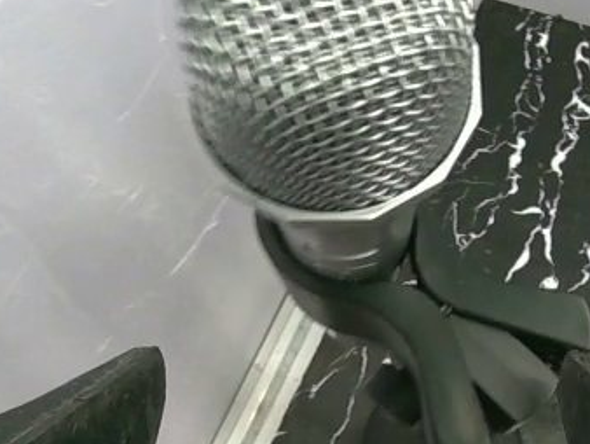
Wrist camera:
From where the picture was taken, the spot at 444,210 is about 53.4cm away.
In the real scene, the spot at 6,425 and the spot at 573,236 are separated by 47.6cm, point to point.
The spot at 395,443 sits 45.2cm from the camera.
